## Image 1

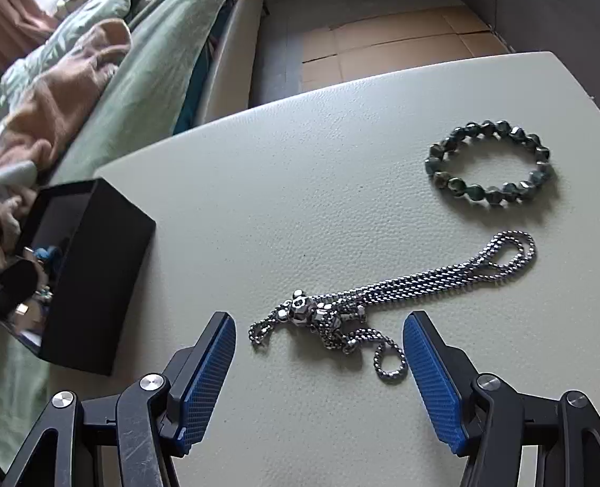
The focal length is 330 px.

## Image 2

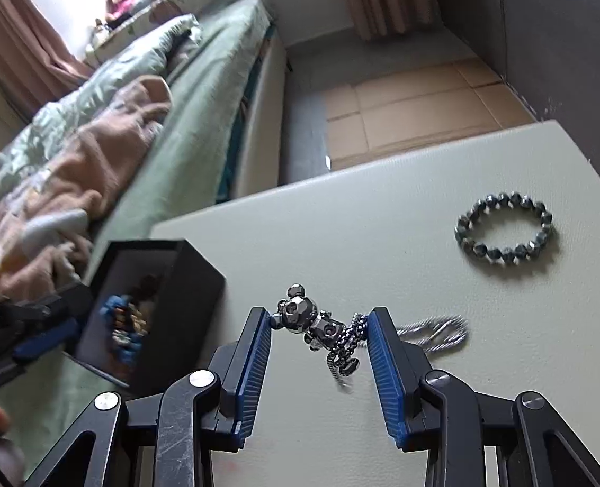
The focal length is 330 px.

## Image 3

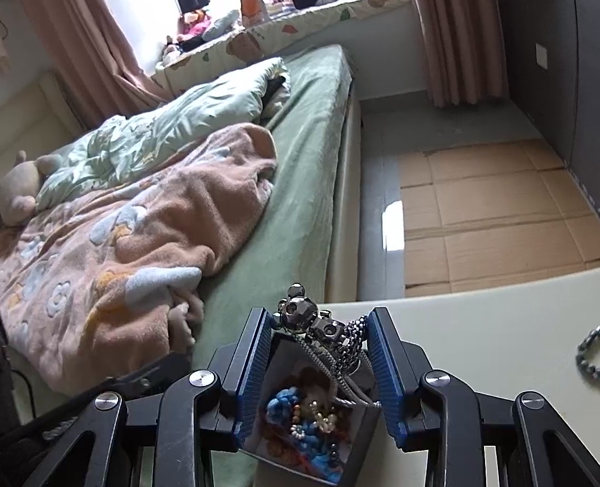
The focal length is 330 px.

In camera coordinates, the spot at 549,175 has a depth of 92 cm.
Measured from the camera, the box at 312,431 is 24 cm away.
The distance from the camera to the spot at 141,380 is 16 cm.
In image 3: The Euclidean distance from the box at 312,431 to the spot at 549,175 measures 120 cm.
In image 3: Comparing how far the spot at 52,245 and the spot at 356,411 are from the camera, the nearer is the spot at 356,411.
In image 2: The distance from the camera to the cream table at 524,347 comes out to 15 cm.
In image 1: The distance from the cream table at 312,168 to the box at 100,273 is 15 cm.
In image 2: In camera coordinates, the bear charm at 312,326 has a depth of 12 cm.
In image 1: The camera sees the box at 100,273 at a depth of 17 cm.
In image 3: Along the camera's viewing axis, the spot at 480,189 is 101 cm out.
